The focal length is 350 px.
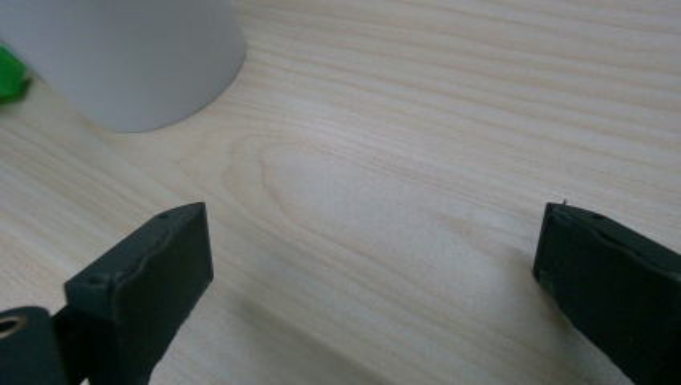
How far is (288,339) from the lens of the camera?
98 millimetres

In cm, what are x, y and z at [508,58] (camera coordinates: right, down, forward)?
(6.9, -5.5, 14.2)

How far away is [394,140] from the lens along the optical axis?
0.13m

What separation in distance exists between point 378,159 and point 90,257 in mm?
105

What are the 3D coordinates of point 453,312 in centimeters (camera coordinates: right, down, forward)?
(3.2, 3.3, 9.6)

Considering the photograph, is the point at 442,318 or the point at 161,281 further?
the point at 442,318

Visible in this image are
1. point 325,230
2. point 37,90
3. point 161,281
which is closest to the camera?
point 161,281

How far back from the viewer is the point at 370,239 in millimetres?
110

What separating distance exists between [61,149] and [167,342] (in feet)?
0.41

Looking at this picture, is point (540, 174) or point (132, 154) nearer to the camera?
point (540, 174)

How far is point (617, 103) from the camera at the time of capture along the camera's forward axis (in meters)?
0.12

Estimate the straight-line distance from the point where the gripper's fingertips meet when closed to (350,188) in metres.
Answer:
0.01

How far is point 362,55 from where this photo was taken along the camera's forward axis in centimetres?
15.3

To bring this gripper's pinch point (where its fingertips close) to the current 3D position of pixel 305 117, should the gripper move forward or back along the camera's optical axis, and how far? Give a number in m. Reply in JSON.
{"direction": "forward", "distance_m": 0.026}

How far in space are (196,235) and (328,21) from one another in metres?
0.13

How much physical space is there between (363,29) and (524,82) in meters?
0.07

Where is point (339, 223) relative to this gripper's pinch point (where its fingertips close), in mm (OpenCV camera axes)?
(-9, 4, 2)

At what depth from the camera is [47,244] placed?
4.89 inches

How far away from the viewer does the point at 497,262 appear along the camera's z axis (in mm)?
102

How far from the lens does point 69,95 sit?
13.2 centimetres

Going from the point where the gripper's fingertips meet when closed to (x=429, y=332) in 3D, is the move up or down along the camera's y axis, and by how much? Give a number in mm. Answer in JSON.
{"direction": "down", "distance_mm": 32}

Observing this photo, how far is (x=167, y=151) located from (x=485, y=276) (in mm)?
124

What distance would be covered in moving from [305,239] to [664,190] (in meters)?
0.11

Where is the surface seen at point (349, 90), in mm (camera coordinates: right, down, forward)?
(4, -42, 143)

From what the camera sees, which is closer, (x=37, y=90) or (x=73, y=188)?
(x=73, y=188)

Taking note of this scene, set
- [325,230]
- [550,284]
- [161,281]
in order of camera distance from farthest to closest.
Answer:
[325,230] → [550,284] → [161,281]

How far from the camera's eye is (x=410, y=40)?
0.505 feet
